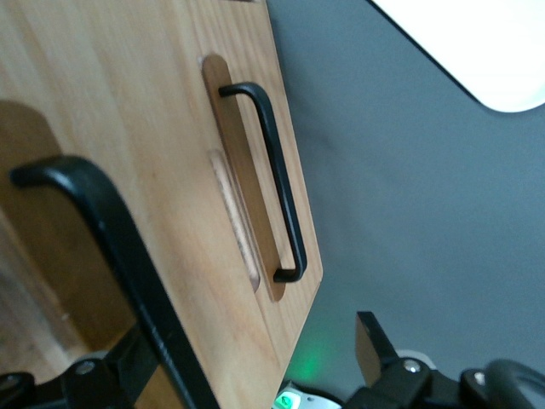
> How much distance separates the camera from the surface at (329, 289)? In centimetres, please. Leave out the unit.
44.7
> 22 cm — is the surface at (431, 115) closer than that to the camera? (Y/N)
N.
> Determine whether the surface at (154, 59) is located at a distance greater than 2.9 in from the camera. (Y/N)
Y.
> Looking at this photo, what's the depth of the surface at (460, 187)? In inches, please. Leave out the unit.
12.7
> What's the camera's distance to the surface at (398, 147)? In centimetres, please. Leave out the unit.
32.7
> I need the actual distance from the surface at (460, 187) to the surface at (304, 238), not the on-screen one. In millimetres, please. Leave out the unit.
167
